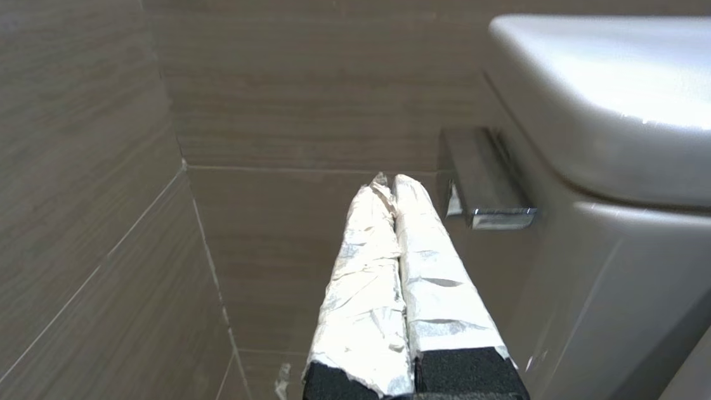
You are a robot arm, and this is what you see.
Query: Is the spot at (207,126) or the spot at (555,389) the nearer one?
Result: The spot at (555,389)
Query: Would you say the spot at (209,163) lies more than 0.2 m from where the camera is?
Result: Yes
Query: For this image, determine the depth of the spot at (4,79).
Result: About 0.225 m
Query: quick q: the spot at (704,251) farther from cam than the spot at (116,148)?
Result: No
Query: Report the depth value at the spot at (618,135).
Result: About 0.133 m
